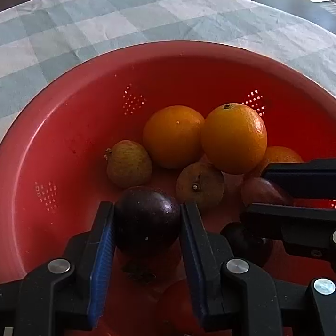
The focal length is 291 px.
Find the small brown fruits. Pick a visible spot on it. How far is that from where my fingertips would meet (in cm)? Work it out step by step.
Where the fingertips would meet: pixel (145, 213), depth ≈ 13.1 cm
Small brown fruits: pixel (130, 163), depth ≈ 16.0 cm
Ahead = object depth − fingertip depth = 16.0 − 13.1 = 2.9 cm
Right of the fingertips ≈ -0.9 cm
Down from the fingertips ≈ -2.0 cm
Distance = √(ahead² + right² + down²) = √(2.9² + (-0.9)² + (-2.0)²) = 3.6 cm
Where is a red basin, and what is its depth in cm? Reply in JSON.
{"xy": [43, 165], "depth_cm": 13.5}
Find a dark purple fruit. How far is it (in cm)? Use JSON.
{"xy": [147, 219], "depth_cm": 10.5}
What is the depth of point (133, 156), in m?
0.16
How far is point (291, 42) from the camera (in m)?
0.29
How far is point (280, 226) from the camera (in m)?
0.10
